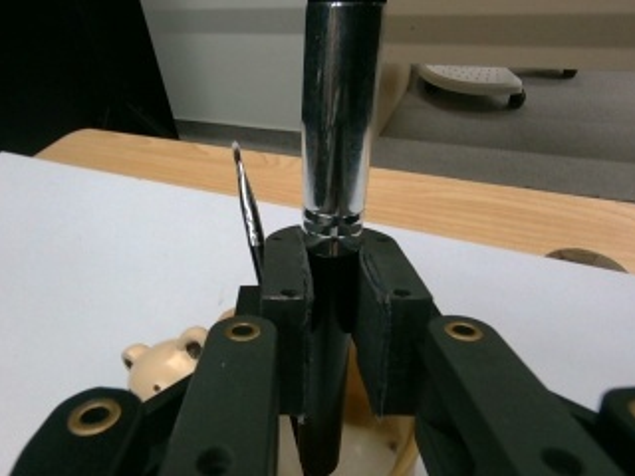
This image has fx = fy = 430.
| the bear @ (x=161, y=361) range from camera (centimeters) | 10 |
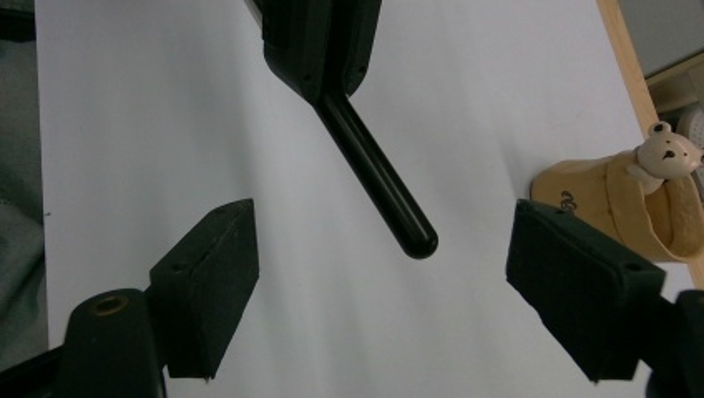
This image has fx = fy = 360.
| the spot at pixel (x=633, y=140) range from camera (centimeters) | 37 |
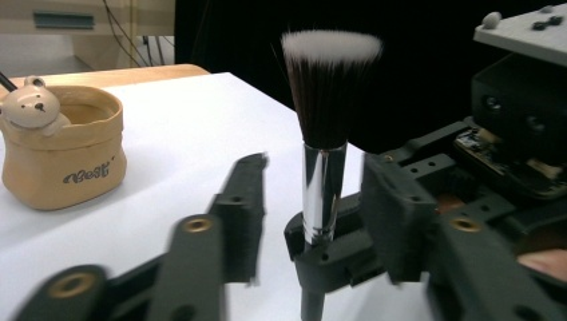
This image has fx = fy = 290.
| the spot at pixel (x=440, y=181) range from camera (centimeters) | 15 |
